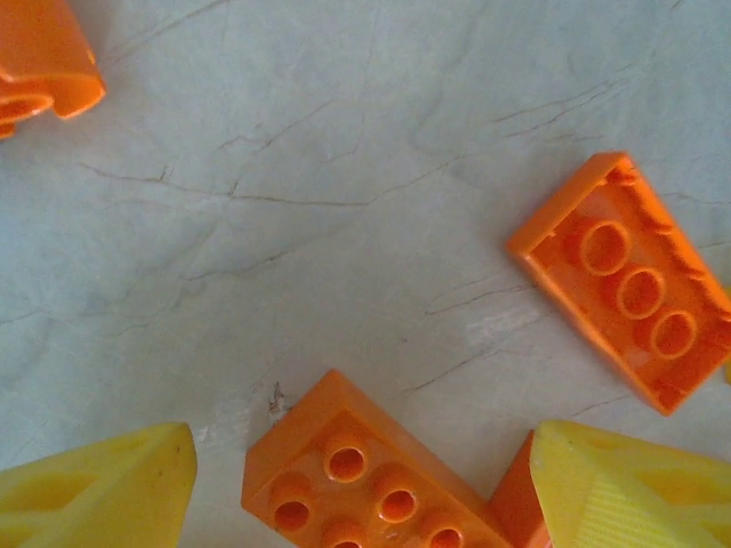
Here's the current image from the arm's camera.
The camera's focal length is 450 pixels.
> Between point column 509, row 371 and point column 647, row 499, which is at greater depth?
point column 509, row 371
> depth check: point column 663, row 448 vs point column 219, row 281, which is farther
point column 219, row 281
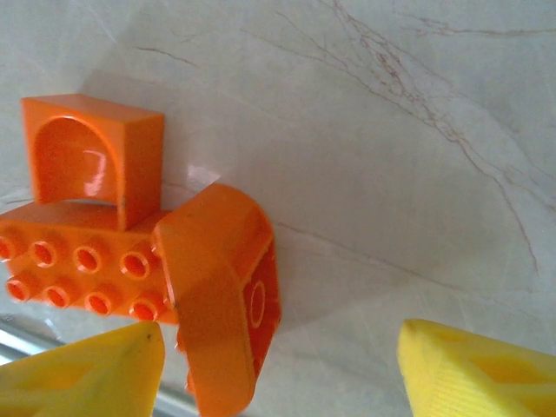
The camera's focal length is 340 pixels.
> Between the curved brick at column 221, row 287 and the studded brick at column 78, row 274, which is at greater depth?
the studded brick
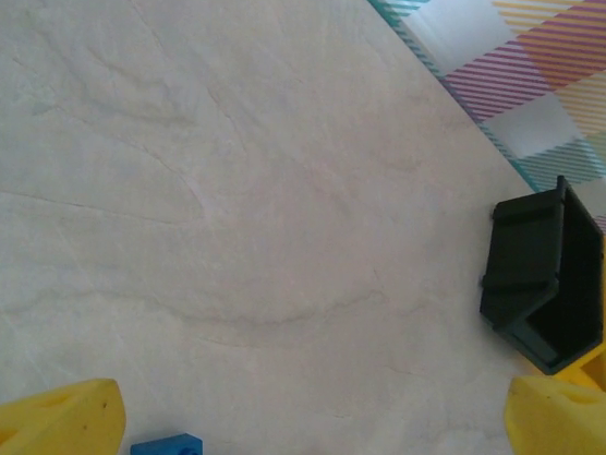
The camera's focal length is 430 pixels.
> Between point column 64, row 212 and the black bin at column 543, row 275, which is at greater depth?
the black bin at column 543, row 275
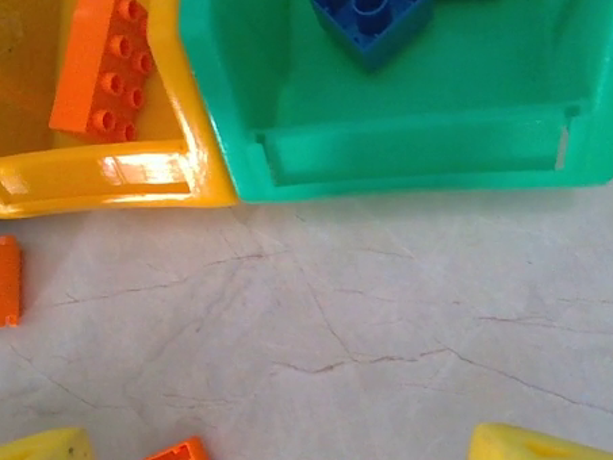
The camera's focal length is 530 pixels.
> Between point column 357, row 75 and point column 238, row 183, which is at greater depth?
point column 357, row 75
